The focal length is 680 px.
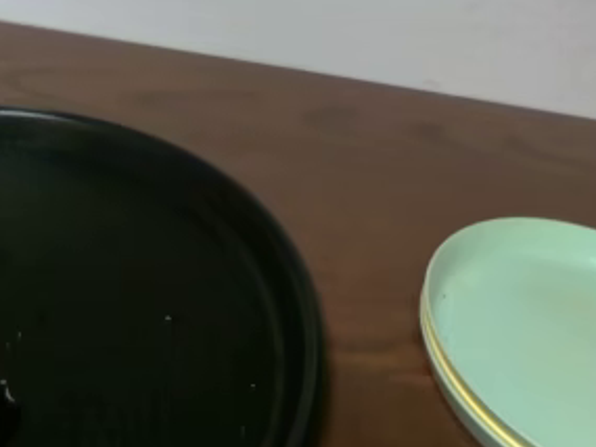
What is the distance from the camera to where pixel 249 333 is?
1.080ft

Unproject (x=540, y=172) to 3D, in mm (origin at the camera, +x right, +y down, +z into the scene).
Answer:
(180, -38, 498)

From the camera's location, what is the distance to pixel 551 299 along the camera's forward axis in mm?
371

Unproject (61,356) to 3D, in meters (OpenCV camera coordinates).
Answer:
(-0.103, 0.057, 0.305)

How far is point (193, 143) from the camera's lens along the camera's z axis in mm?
467

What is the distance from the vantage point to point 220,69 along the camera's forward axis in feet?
1.852

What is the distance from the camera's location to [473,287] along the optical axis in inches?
14.28

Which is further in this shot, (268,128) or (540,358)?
(268,128)

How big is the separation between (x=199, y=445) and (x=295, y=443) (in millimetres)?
39

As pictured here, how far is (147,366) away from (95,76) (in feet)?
0.984

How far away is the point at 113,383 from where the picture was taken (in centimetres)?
29.7

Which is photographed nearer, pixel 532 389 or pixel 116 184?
pixel 532 389

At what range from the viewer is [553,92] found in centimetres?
58.5

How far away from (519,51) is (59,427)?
1.522 feet

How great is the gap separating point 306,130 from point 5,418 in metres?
0.294

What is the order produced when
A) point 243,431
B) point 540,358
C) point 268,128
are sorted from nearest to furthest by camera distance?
point 243,431, point 540,358, point 268,128

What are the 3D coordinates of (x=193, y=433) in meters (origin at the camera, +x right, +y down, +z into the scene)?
(-0.042, 0.084, 0.283)

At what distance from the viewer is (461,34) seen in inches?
22.04

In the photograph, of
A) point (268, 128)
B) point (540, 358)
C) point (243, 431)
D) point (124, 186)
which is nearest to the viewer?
point (243, 431)

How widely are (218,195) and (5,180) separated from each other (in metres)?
0.126

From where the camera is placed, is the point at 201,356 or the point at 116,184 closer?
the point at 201,356

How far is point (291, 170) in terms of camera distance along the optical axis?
1.496ft

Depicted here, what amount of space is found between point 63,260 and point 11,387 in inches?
3.18
